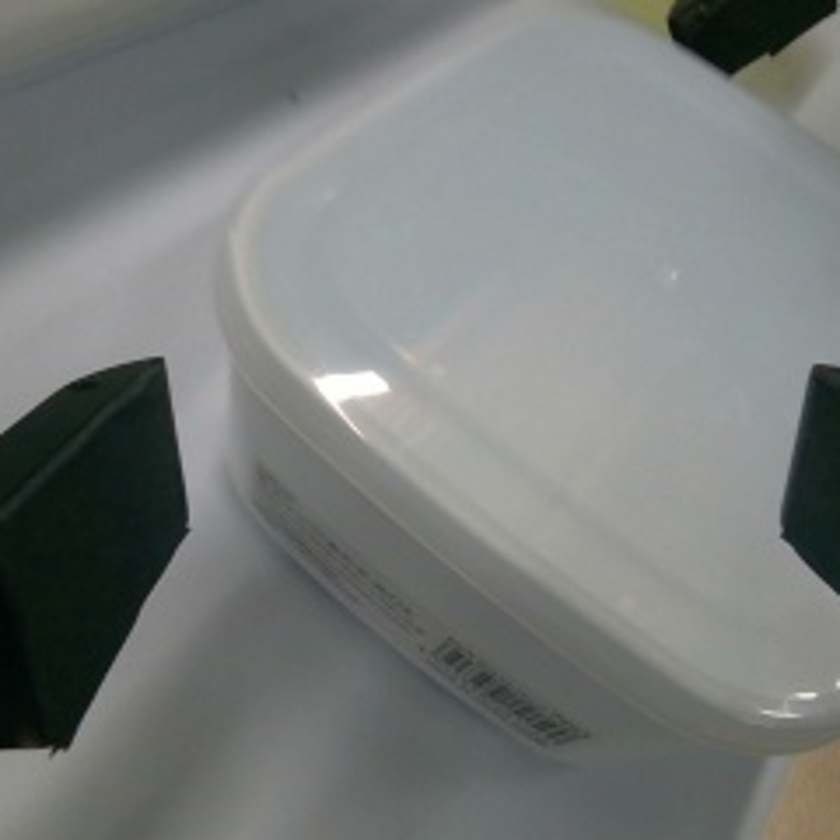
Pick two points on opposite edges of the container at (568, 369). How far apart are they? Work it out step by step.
Real size ≈ 13.6 cm
Edges: (423, 670), (789, 127)
Apparent size = sqrt((789 - 423)^2 + (670 - 127)^2) = 655 px
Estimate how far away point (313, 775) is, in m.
0.13
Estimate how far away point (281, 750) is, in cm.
13.3
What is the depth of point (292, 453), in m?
0.12
